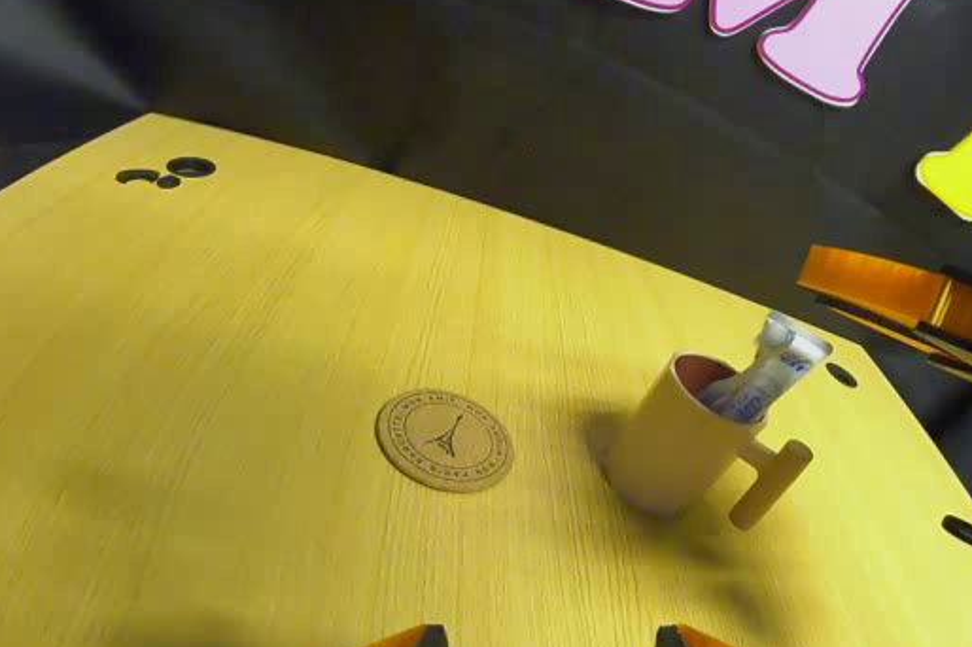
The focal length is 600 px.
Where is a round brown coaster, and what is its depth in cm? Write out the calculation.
Pixel: (437, 432)
Endpoints: (380, 408), (507, 472)
Span in pixels = sqrt((507 - 380)^2 + (472 - 408)^2) = 142 px
Actual span ≈ 9.2 cm
Distance = focal length * actual span / span in pixels = 600 * 9.2 / 142 = 38.9 cm
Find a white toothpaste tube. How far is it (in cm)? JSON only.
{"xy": [789, 350], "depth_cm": 33.6}
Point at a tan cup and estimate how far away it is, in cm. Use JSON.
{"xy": [681, 445], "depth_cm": 37.4}
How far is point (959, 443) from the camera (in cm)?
93.4
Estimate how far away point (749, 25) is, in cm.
51.5
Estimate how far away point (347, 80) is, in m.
0.554
